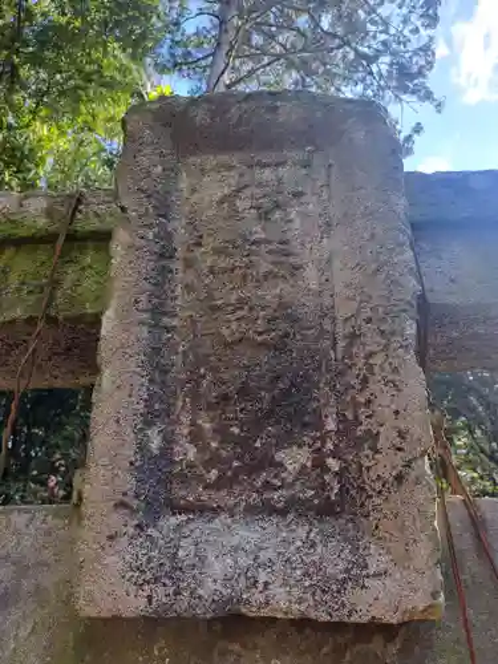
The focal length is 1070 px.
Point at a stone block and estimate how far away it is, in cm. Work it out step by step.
Position in the image: (260, 372)
Edge pixels: (260, 93), (260, 615)
Apparent size = 615 - 93 = 522 px
Real size ≈ 66.0 cm
Distance = focal length * real size / apparent size = 1070 * 66.0 / 522 = 135.3 cm
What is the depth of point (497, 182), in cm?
153.7
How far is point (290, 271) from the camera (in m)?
1.416
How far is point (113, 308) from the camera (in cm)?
137.9
